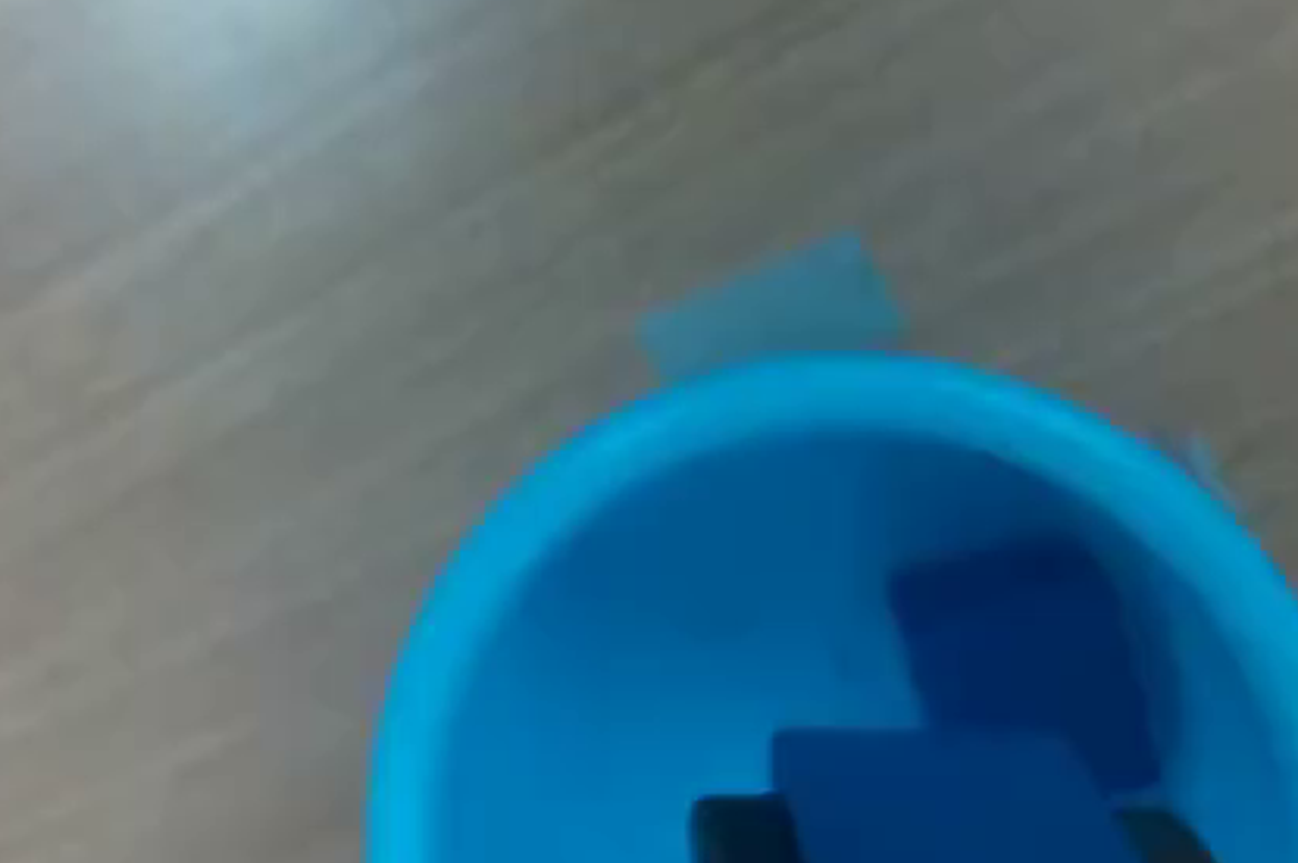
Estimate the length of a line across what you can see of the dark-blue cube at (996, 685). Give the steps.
Physical size ≈ 2.6 cm
Endpoints: (923, 704), (1129, 652)
Apparent size = sqrt((1129 - 923)^2 + (704 - 652)^2) = 212 px
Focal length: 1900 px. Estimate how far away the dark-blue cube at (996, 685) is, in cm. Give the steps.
Distance = focal length * physical size / apparent size = 1900 * 2.6 / 212 = 23.3 cm
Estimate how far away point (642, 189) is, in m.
0.264
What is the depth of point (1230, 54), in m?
0.254
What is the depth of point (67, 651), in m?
0.277
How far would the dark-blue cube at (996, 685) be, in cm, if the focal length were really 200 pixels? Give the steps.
Distance = focal length * physical size / apparent size = 200 * 2.6 / 212 = 2.5 cm
